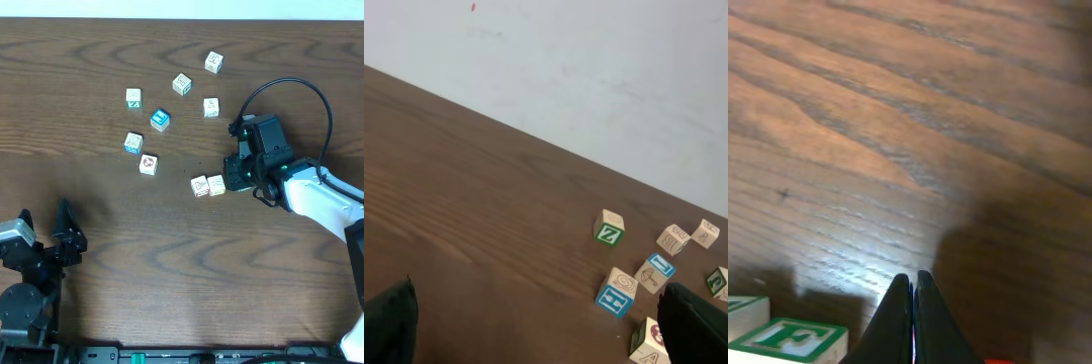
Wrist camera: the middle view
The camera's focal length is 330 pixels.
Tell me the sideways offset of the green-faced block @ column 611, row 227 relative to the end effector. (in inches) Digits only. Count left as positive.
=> -3.6
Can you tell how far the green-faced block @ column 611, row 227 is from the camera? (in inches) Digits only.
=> 16.3
